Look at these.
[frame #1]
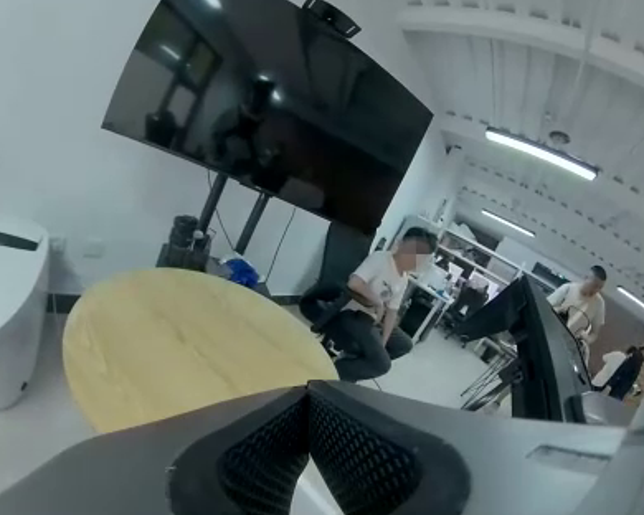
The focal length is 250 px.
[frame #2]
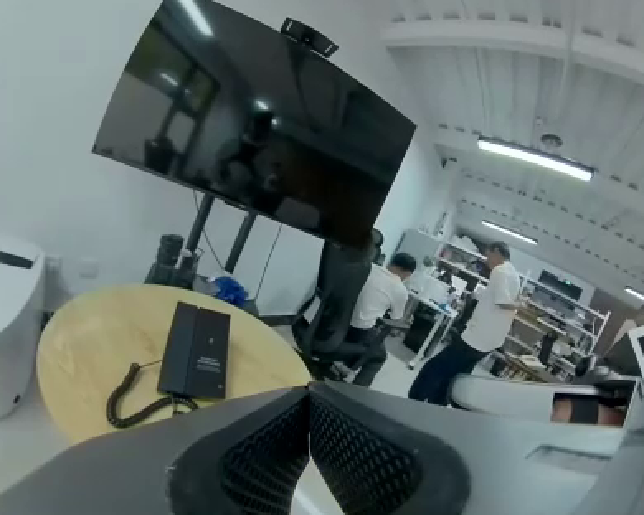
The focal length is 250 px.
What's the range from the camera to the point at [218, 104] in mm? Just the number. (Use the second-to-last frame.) 703
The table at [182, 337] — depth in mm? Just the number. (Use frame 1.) 422
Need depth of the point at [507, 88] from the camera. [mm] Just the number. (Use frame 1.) 1761
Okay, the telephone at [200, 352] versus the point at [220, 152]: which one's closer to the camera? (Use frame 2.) telephone at [200, 352]
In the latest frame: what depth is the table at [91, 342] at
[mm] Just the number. 328
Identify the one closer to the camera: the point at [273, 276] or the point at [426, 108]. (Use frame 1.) point at [426, 108]
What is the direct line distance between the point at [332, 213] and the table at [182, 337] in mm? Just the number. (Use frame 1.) 769
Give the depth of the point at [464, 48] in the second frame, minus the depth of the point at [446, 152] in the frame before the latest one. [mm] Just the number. -1988
